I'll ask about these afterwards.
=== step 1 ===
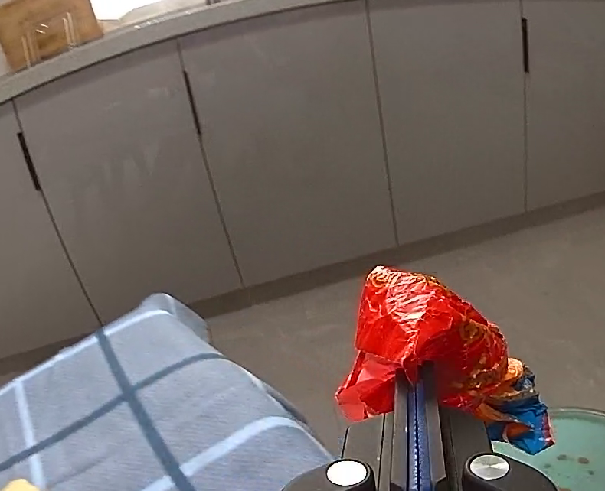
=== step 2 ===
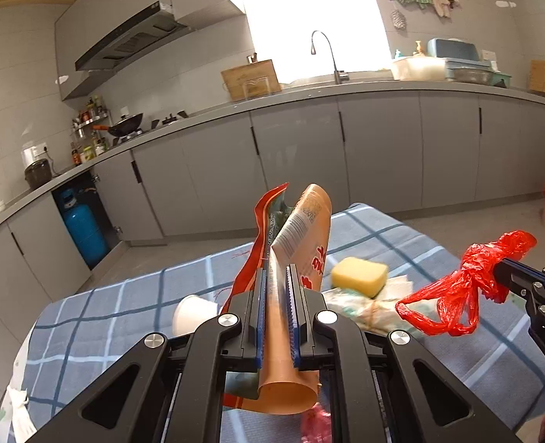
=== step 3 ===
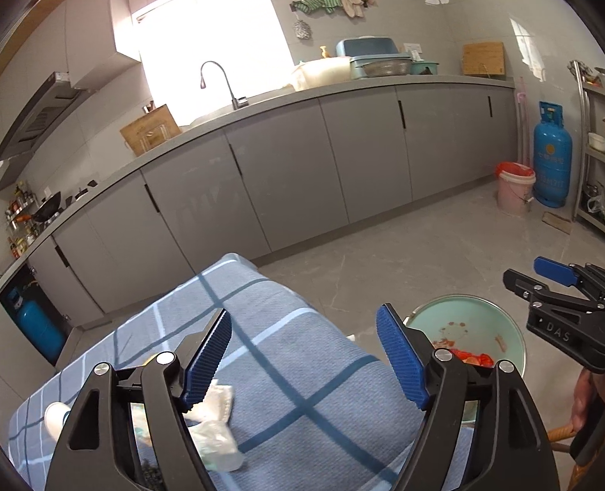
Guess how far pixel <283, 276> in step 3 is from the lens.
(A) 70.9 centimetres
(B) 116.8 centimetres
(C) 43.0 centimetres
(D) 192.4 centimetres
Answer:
B
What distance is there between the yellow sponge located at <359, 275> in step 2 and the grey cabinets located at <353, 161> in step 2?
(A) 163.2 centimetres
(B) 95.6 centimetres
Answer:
B
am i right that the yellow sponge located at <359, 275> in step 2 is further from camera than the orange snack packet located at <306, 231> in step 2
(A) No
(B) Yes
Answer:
B
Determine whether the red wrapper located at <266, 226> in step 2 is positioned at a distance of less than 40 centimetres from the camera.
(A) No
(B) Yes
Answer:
B
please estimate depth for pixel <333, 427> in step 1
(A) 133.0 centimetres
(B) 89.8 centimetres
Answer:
B
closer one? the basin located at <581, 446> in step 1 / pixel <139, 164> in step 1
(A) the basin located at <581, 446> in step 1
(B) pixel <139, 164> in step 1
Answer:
A
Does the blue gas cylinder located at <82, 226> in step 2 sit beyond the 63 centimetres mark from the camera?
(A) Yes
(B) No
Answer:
A
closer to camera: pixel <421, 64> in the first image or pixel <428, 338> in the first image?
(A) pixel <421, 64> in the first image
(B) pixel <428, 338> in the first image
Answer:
B
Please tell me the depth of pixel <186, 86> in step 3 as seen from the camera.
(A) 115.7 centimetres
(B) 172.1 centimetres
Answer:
A
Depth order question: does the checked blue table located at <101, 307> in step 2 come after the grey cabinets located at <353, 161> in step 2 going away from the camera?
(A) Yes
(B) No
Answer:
B
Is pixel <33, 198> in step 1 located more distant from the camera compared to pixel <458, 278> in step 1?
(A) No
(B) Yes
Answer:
A
